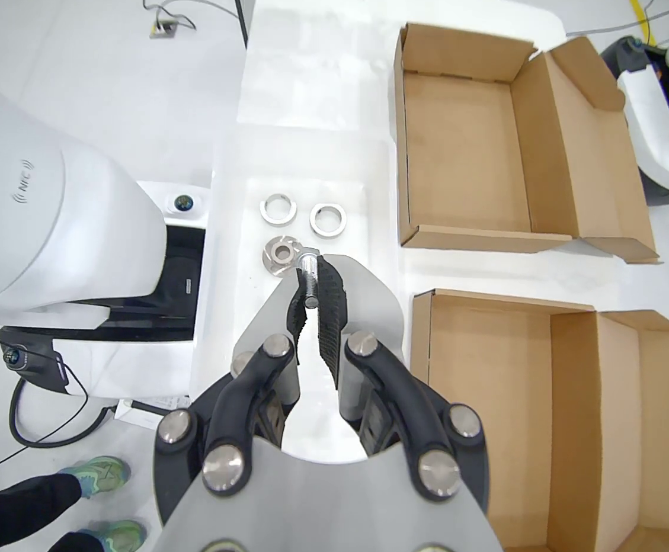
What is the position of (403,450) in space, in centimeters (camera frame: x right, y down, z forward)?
(1.5, 3.9, 6.2)

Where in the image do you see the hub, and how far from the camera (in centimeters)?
(281, 255), 36.8 centimeters

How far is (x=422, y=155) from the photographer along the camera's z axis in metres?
0.428

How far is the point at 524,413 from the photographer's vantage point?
1.198ft

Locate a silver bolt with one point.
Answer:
(308,270)

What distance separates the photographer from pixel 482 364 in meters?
0.374

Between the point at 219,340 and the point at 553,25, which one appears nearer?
the point at 219,340

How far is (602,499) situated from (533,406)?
0.118 m

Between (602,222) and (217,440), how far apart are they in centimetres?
57.1

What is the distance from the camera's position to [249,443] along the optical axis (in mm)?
62

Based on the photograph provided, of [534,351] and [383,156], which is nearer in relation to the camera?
[383,156]

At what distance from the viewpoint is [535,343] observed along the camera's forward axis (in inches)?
15.17

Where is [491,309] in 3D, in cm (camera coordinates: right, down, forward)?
(21.3, 4.8, 38.8)

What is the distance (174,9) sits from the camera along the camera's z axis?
1.271 meters

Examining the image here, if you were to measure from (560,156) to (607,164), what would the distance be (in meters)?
0.208

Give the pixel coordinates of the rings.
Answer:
(278, 208)

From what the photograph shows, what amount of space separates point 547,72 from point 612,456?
1.748 feet

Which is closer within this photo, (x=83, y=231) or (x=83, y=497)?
(x=83, y=231)

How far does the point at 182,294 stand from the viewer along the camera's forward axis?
2.690 ft

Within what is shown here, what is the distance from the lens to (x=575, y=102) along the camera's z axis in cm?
44.4
